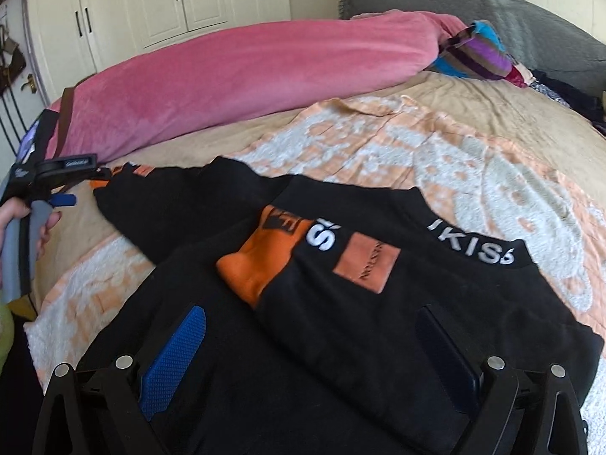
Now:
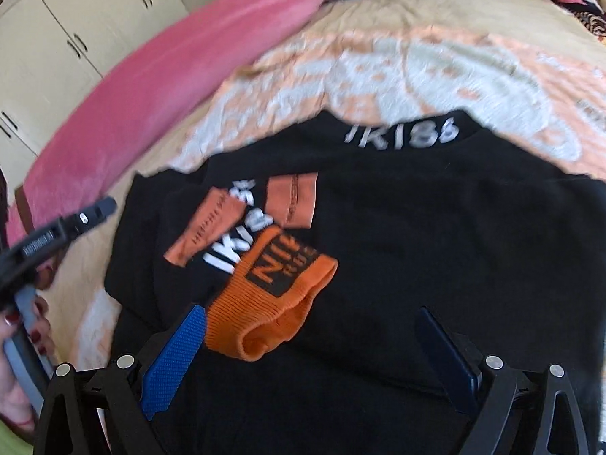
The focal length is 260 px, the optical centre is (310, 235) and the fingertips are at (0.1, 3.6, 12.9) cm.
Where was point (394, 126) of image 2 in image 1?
[470, 235]
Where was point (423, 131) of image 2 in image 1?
[491, 250]
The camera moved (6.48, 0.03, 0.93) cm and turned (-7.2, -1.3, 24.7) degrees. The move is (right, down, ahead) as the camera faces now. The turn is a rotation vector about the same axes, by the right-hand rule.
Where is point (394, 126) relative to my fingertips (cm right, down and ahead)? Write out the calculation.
Same point in image 1: (470, 235)
Lens distortion: too large to triangulate
Depth by eye ≈ 18.6 cm
Right of the camera ≈ 6.7 cm
Down from the camera ≈ -8.6 cm
Offset = (right, down, depth) - fingertips = (6.7, -8.6, 18.6) - (0.1, 3.6, 12.9) = (6.6, -12.2, 5.7) cm
Between the fingers? no
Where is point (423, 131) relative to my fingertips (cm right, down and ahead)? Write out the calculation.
Same point in image 1: (491, 250)
Lens distortion: too large to triangulate
Depth by eye ≈ 17.5 cm
Right of the camera ≈ 8.7 cm
Down from the camera ≈ -8.0 cm
Offset = (right, down, depth) - fingertips = (8.7, -8.0, 17.5) - (0.1, 3.6, 12.9) = (8.6, -11.6, 4.6) cm
Between the fingers? no
